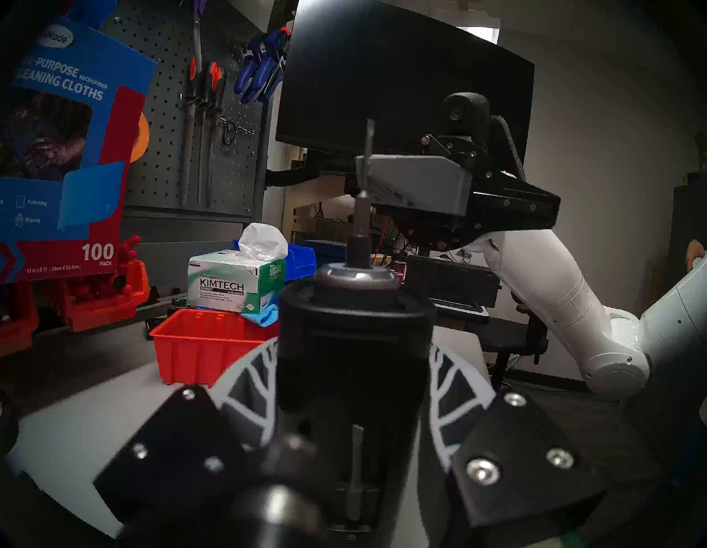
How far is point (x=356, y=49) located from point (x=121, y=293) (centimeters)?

roughly 61.0 cm

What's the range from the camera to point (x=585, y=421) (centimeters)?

It's roughly 168.6 cm from the lens.

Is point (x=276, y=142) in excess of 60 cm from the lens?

Yes

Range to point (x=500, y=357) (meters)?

It's roughly 1.451 m from the lens.

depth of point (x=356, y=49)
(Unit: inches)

19.7 in from the camera.

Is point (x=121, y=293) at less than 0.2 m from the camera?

No

